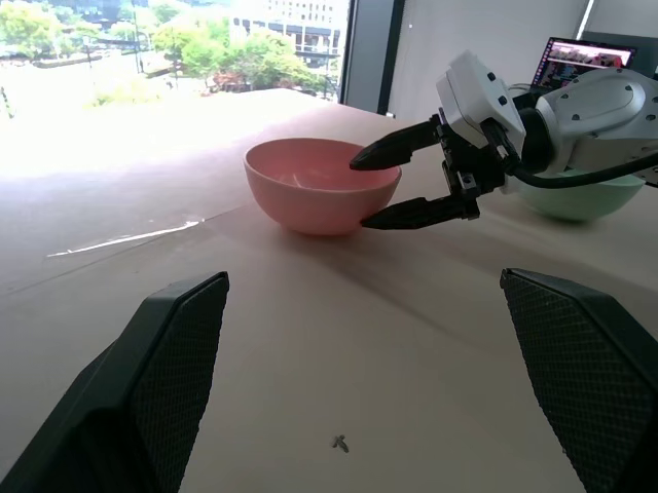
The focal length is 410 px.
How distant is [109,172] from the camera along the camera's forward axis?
448 mm

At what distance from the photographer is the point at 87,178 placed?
0.43m

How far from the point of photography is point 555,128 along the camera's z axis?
0.888 feet

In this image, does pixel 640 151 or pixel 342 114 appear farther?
pixel 342 114

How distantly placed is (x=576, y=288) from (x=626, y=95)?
259 mm

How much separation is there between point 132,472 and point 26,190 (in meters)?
0.44

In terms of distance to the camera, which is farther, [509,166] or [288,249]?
[288,249]

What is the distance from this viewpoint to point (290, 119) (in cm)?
71.0

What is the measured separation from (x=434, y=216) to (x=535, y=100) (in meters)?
0.11

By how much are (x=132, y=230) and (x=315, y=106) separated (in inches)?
22.05

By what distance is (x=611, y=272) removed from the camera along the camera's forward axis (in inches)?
13.64

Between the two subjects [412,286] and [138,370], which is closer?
[138,370]

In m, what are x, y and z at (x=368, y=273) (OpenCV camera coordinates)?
(0.030, 0.019, 0.306)

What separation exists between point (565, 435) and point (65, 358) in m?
0.24

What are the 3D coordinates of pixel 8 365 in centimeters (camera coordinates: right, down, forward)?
(-17.0, 6.3, 21.2)

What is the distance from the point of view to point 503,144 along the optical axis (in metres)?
0.23

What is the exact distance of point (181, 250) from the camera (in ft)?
1.05

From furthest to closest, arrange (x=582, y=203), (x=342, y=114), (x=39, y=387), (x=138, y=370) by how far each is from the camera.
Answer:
(x=342, y=114) > (x=582, y=203) > (x=39, y=387) > (x=138, y=370)

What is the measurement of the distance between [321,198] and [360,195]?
29mm

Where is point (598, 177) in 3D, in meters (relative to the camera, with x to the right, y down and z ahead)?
(0.159, -0.042, 0.236)

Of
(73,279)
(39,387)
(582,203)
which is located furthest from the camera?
(582,203)

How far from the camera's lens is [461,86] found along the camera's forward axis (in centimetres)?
24.6

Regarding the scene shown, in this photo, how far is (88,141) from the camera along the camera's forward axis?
20.88 inches
